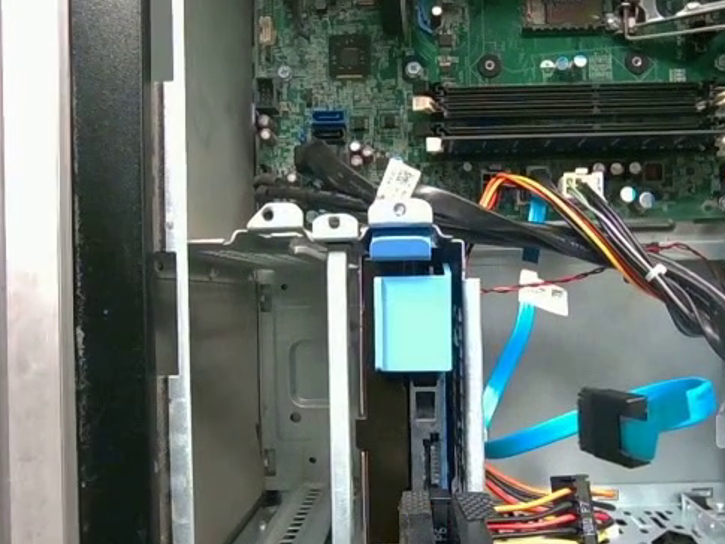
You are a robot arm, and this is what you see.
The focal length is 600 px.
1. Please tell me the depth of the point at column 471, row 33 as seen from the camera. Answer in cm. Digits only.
30.3
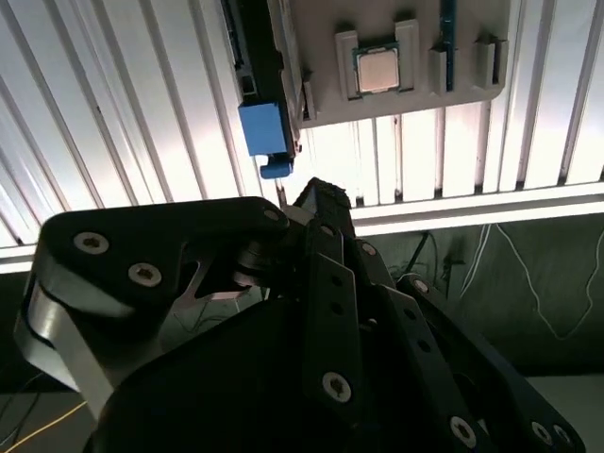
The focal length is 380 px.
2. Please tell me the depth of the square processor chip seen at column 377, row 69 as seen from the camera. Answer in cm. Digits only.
30.4
